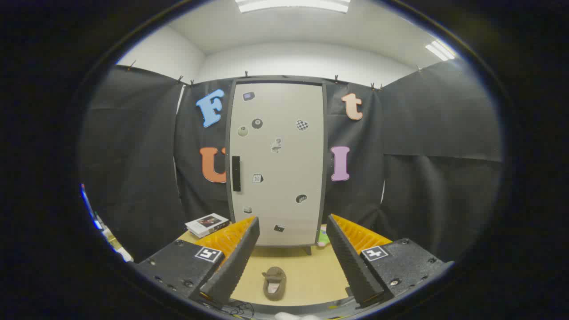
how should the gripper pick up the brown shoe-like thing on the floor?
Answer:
Come down from above and close the jaws gently across its narrow sides, since it looks soft.
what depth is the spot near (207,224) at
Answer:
47.1 cm
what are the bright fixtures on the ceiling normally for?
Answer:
They're lights, used to illuminate the room.
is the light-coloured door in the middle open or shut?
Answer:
It looks shut.
